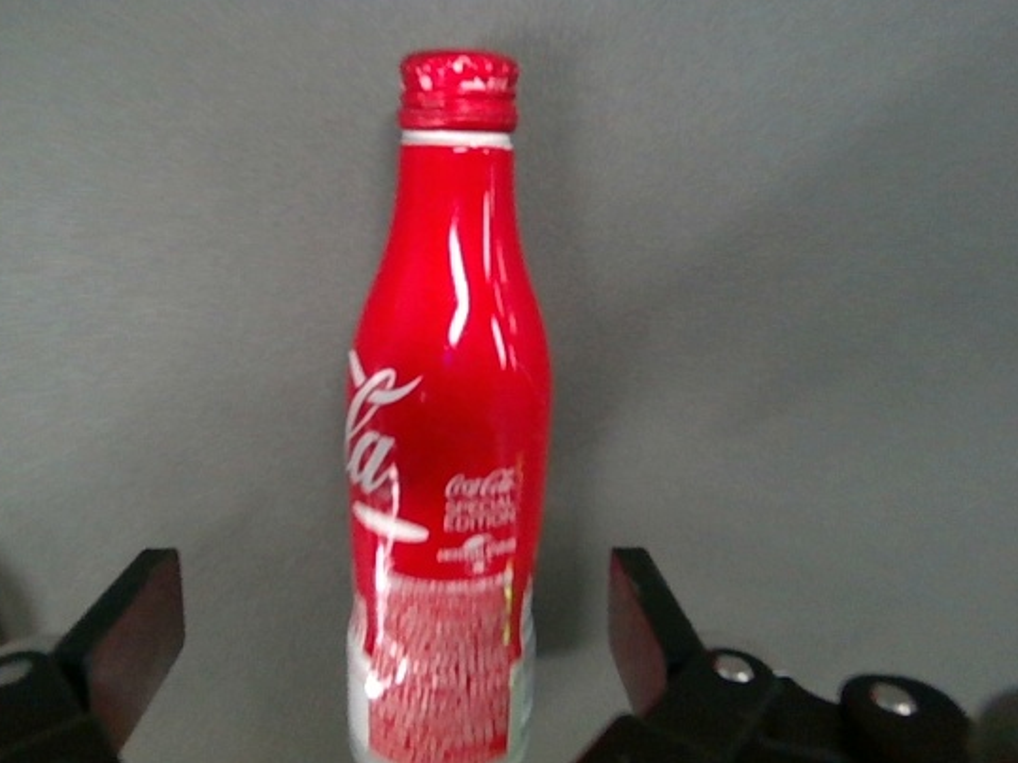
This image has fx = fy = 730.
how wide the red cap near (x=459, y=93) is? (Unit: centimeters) 1.7 cm
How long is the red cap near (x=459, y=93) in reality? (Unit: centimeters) 2.5 cm
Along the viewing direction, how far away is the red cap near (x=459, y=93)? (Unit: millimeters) 157 mm
